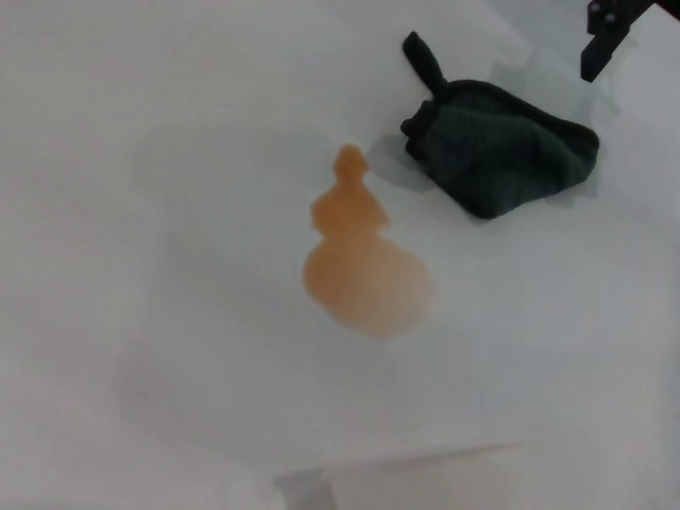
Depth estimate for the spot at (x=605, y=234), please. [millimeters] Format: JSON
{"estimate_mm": 377}
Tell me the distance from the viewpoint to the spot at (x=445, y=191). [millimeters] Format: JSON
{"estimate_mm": 354}
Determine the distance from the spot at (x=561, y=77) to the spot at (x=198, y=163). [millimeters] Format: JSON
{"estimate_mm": 266}
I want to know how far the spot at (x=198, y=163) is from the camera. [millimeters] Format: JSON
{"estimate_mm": 316}
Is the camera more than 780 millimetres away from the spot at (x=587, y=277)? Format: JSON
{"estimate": false}
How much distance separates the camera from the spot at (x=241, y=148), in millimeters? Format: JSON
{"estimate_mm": 328}
